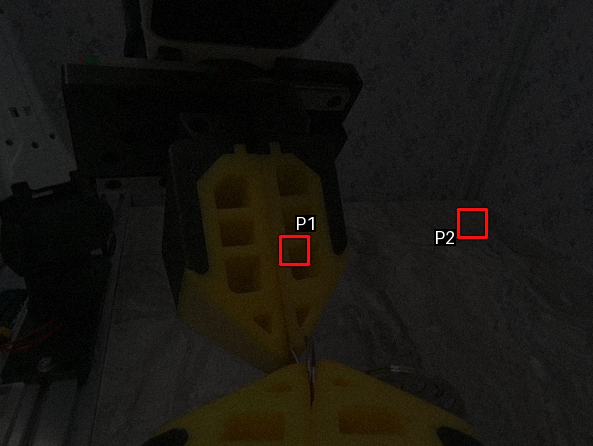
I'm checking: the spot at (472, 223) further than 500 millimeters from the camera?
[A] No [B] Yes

[B]

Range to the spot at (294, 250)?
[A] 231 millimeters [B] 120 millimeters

[B]

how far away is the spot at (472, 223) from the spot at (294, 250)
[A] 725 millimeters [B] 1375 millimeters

[A]

